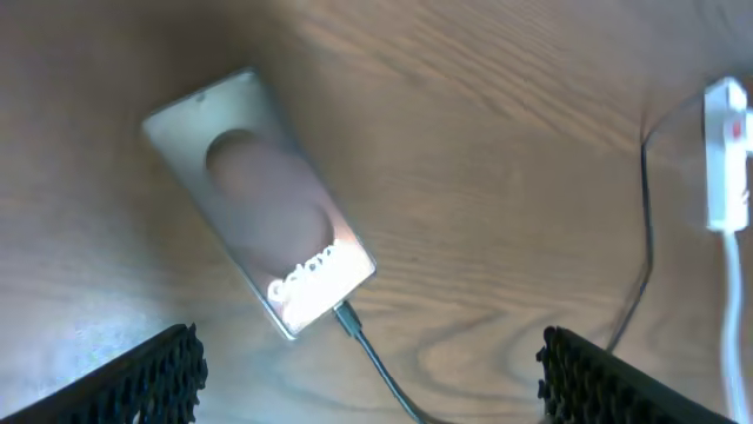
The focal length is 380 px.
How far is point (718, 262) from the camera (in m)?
0.533
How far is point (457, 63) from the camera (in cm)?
33.8
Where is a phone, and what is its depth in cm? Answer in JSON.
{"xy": [220, 134], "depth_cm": 23.7}
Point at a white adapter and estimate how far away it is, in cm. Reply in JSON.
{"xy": [727, 116], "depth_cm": 51.4}
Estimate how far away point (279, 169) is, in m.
0.252
